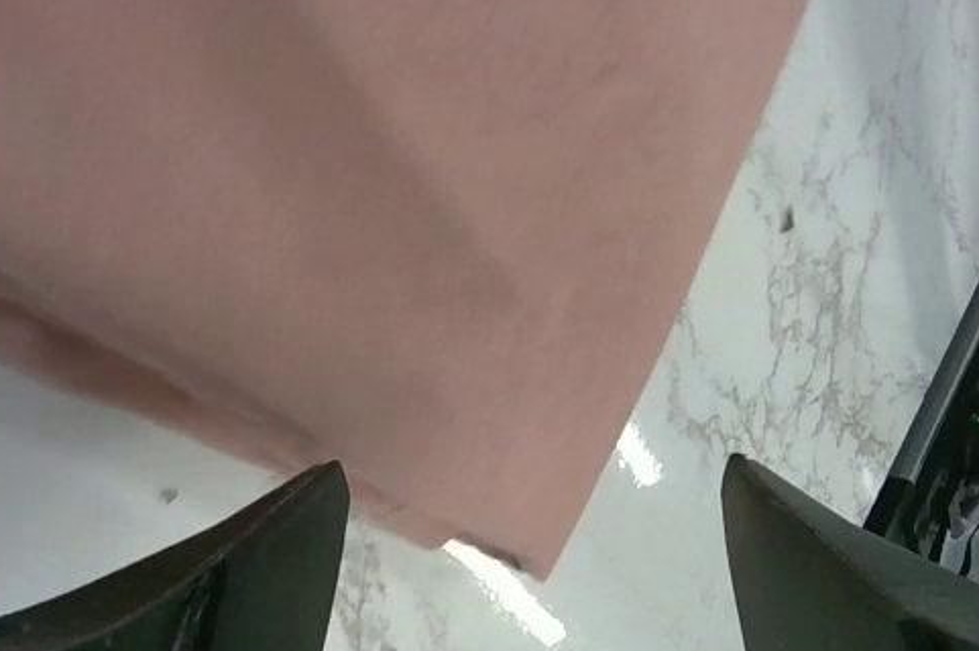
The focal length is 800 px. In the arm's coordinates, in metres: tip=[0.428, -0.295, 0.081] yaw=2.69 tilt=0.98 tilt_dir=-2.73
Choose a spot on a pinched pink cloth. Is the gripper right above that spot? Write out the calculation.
Pinched pink cloth: at (304, 171)
Spot straight below the gripper: (417, 440)
Gap right in the image ≈ -0.024 m
Gap up in the image ≈ 0.056 m
Image right, in the arm's axes = (cos(yaw), sin(yaw)) = (cos(2.69), sin(2.69)) = (-0.900, 0.436)
Image up, in the arm's axes = (-sin(yaw), cos(yaw)) = (-0.436, -0.900)
Move = gap right · image right + gap up · image up = -0.024 · (-0.900, 0.436) + 0.056 · (-0.436, -0.900) = (-0.003, -0.061) m
New position = tip + move = (0.428, -0.295) + (-0.003, -0.061) = (0.425, -0.356) m
Distance to move = √((-0.003)² + (-0.061)²) = 0.061 m
Lined up (within 0.02 m)? 0.061 ≥ 0.02, so no
